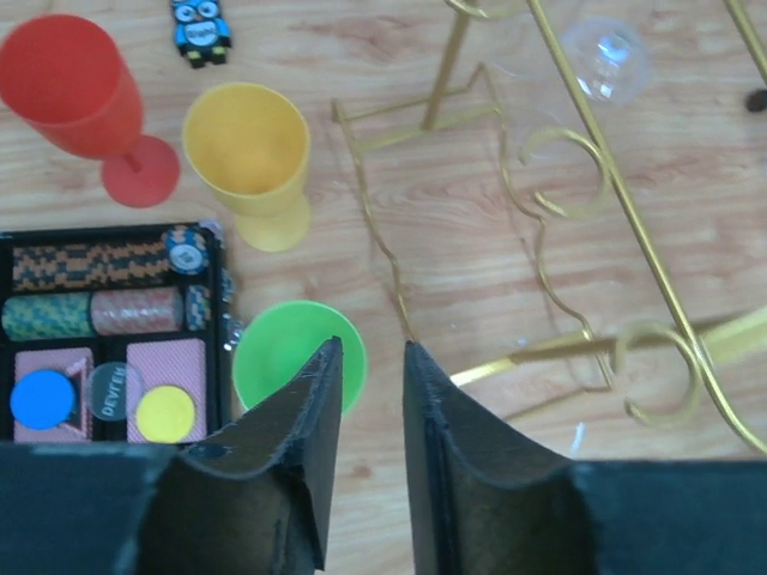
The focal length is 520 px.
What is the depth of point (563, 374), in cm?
50.9
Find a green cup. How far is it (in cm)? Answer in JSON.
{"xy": [294, 326], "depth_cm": 34.0}
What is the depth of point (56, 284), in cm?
44.5
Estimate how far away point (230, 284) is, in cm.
46.5
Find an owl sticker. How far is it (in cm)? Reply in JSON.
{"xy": [203, 35], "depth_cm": 51.5}
